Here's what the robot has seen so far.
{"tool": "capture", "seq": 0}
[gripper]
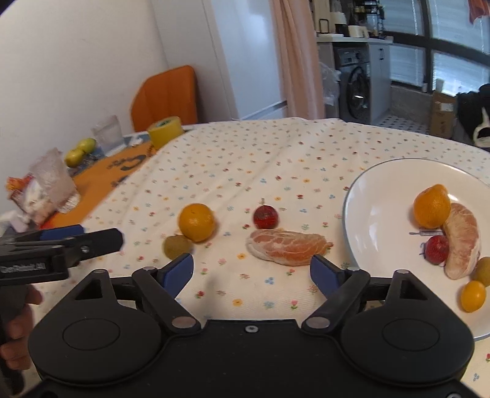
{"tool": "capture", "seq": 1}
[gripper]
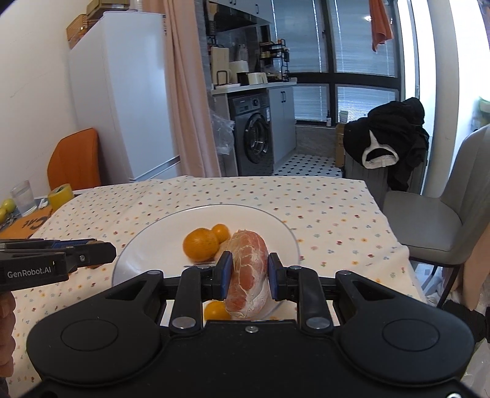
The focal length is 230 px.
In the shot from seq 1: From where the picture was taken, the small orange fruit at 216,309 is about 7 inches away.
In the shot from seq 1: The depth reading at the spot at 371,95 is 83 inches.
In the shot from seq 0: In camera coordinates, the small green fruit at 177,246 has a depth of 8 inches.
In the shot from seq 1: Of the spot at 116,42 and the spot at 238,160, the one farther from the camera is the spot at 238,160.
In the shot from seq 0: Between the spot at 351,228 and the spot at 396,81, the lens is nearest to the spot at 351,228.
